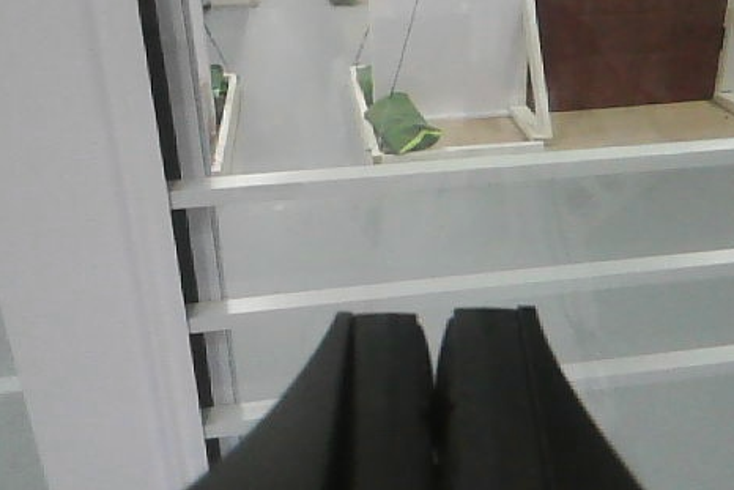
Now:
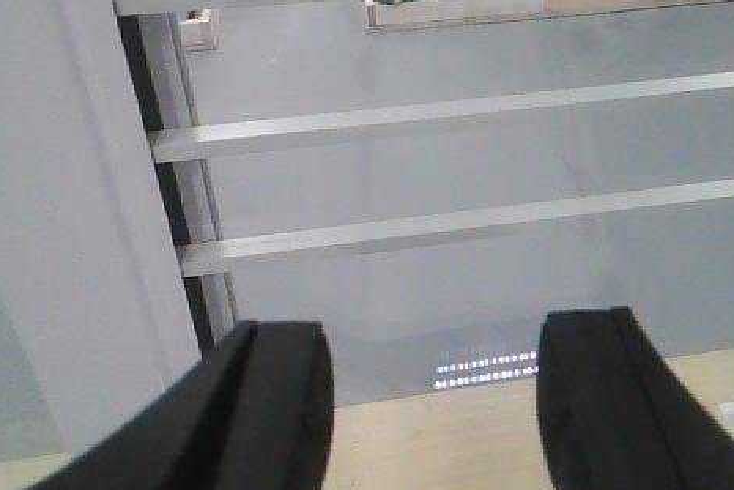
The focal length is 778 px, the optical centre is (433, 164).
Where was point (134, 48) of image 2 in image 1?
[181, 235]
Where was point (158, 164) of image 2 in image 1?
[192, 335]
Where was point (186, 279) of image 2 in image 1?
[207, 440]
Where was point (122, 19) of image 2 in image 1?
[174, 212]
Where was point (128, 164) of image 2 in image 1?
[165, 336]
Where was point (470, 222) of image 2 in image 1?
hidden
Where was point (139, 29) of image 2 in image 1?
[187, 220]
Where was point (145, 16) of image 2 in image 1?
[193, 209]
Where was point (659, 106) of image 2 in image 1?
[655, 278]
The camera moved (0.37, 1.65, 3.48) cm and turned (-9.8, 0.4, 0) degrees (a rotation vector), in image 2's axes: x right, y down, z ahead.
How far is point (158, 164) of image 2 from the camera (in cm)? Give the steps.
Match in image 1: (192, 335)
Lens distortion: small
Without the rotation = (192, 335) rotated by (9.8, -0.4, 0) degrees = (191, 199)
Shift in y = 199 - 164 = 35 px
Pixels from centre = 199 - 164 = 35 px
Depth = (focal length × move down - pixels from centre × move ahead) / shift = (778 × 1.65 - 35 × 3.48) / 35 = (1283.7 - 121.8) / 35 = 1161.9 / 35 = 33.2 cm
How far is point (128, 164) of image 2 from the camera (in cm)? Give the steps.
Match in image 1: (165, 336)
Lens distortion: small
Without the rotation = (165, 336) rotated by (9.8, -0.4, 0) degrees = (165, 200)
Shift in x = 165 - 128 = 37 px
Pixels from centre = 165 - 433 = -268 px
Depth = (focal length × move right - pixels from centre × move ahead) / shift = (778 × 0.37 - (-268) × 3.48) / 37 = (287.86 - (-932.64)) / 37 = 1220.5 / 37 = 33.0 cm
